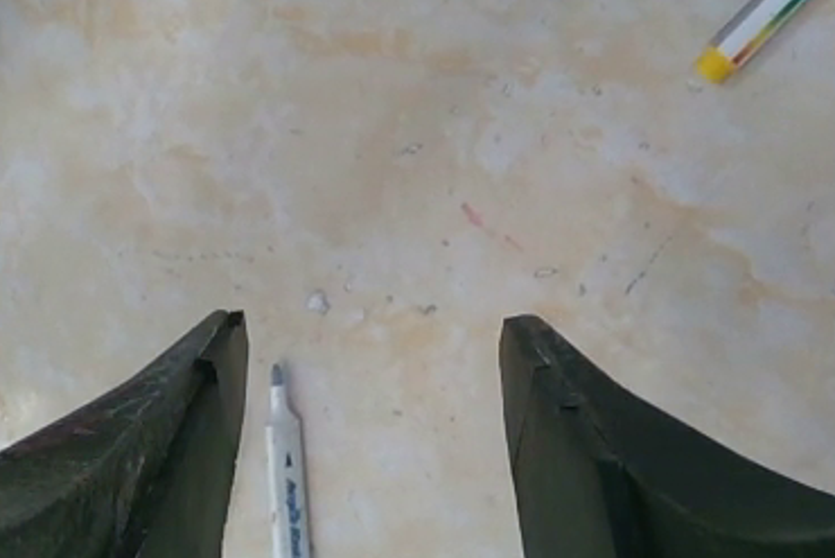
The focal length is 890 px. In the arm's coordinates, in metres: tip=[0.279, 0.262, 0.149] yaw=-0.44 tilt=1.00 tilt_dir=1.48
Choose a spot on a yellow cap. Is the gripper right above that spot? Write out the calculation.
Yellow cap: pixel (712, 64)
Spot straight below the gripper: (594, 291)
Error right in the picture ~ 0.036 m
Error up in the picture ~ 0.064 m
Picture right, in the arm's axes = (cos(yaw), sin(yaw)) = (cos(-0.44), sin(-0.44)) = (0.905, -0.426)
Picture up, in the arm's axes = (-sin(yaw), cos(yaw)) = (0.426, 0.905)
Move = error right * picture right + error up * picture up = 0.036 * (0.905, -0.426) + 0.064 * (0.426, 0.905) = (0.060, 0.043) m
Goal = tip + move = (0.279, 0.262) + (0.060, 0.043) = (0.339, 0.305) m
Distance to move = sqrt(0.060**2 + 0.043**2) = 0.074 m
Lined up (within 0.02 m)? 0.074 >= 0.02, so no
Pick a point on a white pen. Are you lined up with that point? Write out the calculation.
White pen: pixel (287, 432)
Spot straight below the gripper: (594, 291)
Error right in the picture ~ -0.112 m
Error up in the picture ~ -0.054 m
Picture right, in the arm's axes = (cos(yaw), sin(yaw)) = (cos(-0.44), sin(-0.44)) = (0.905, -0.426)
Picture up, in the arm's axes = (-sin(yaw), cos(yaw)) = (0.426, 0.905)
Move = error right * picture right + error up * picture up = -0.112 * (0.905, -0.426) + (-0.054) * (0.426, 0.905) = (-0.124, -0.001) m
Goal = tip + move = (0.279, 0.262) + (-0.124, -0.001) = (0.155, 0.261) m
Distance to move = sqrt((-0.124)**2 + (-0.001)**2) = 0.124 m
Lined up (within 0.02 m)? 0.124 >= 0.02, so no
